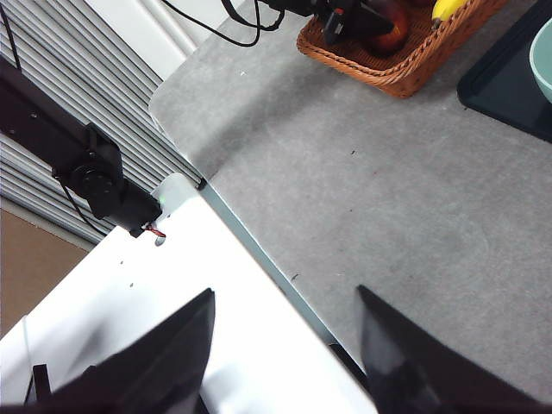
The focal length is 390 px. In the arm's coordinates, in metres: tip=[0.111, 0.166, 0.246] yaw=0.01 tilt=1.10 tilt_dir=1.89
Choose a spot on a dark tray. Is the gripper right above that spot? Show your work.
Dark tray: pixel (498, 88)
Where the gripper would land: (445, 411)
Gap right in the picture ≈ 0.120 m
Gap up in the picture ≈ 0.279 m
Picture right, in the arm's axes = (cos(yaw), sin(yaw)) = (cos(0.01), sin(0.01)) = (1.000, 0.010)
Picture up, in the arm's axes = (-sin(yaw), cos(yaw)) = (-0.010, 1.000)
Move = gap right · picture right + gap up · picture up = 0.120 · (1.000, 0.010) + 0.279 · (-0.010, 1.000) = (0.117, 0.280) m
New position = tip + move = (0.111, 0.166) + (0.117, 0.280) = (0.228, 0.446) m
Distance to move = √(0.117² + 0.280²) = 0.303 m
Lined up (within 0.02 m)? 0.303 ≥ 0.02, so no
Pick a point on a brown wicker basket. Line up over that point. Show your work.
Brown wicker basket: pixel (401, 73)
Where the gripper would land: (445, 411)
Gap right in the picture ≈ 0.041 m (measured in the arm's xy plane; from this camera angle, the point appears left of the landing spot)
Gap up in the picture ≈ 0.285 m
Picture right, in the arm's axes = (cos(yaw), sin(yaw)) = (cos(0.01), sin(0.01)) = (1.000, 0.010)
Picture up, in the arm's axes = (-sin(yaw), cos(yaw)) = (-0.010, 1.000)
Move = gap right · picture right + gap up · picture up = 0.041 · (1.000, 0.010) + 0.285 · (-0.010, 1.000) = (0.038, 0.285) m
New position = tip + move = (0.111, 0.166) + (0.038, 0.285) = (0.149, 0.451) m
Distance to move = √(0.038² + 0.285²) = 0.288 m
Lined up before the move (within 0.02 m)? 0.288 ≥ 0.02, so no
